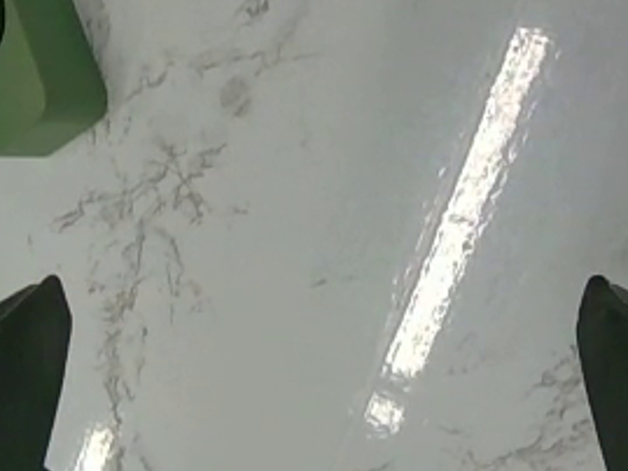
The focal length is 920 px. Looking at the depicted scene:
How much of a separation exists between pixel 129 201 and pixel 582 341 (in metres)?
0.21

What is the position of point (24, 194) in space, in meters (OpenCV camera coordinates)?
(-0.113, -0.016, 0.358)

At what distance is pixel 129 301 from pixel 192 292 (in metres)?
0.03

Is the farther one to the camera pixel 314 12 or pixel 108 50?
pixel 108 50

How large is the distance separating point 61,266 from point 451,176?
162 millimetres

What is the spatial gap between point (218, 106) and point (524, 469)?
0.494ft

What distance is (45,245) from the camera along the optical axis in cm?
35.4

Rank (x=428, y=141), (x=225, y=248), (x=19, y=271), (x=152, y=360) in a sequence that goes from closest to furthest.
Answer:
(x=428, y=141), (x=225, y=248), (x=152, y=360), (x=19, y=271)

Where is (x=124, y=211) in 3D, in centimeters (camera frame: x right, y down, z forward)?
(-6.8, -0.9, 33.3)

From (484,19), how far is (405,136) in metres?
0.04

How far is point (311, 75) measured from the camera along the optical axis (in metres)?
0.29

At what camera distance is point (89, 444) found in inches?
13.90

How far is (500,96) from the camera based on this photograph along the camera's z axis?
25.8cm

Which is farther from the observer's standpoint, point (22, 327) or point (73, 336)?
point (73, 336)

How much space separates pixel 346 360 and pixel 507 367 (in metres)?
0.05

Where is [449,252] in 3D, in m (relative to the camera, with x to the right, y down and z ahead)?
(0.040, 0.005, 0.271)

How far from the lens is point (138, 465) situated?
34.1 cm

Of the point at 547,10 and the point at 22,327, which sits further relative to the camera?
the point at 547,10

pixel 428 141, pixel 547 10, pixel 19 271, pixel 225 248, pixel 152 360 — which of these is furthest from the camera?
pixel 19 271

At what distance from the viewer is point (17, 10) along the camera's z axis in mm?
308

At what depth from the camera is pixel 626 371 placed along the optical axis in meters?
0.12

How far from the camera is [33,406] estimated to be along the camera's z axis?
0.445ft

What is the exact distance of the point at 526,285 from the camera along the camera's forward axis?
0.26 metres
